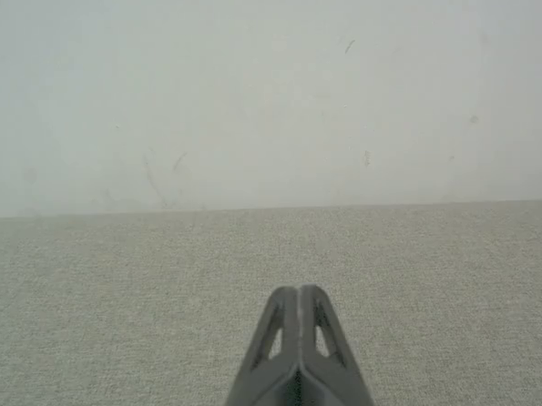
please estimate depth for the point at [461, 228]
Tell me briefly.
It's 362 millimetres away.
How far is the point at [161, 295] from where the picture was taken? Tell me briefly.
Roughly 308 millimetres from the viewpoint.
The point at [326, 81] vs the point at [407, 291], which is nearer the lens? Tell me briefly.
The point at [407, 291], by the look of it.
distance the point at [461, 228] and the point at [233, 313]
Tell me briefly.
Close to 204 millimetres.
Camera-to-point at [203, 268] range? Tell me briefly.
Roughly 337 millimetres from the viewpoint.
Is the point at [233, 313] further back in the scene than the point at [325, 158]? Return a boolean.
false
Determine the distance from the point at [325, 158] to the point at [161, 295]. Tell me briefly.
That's roughly 298 millimetres.
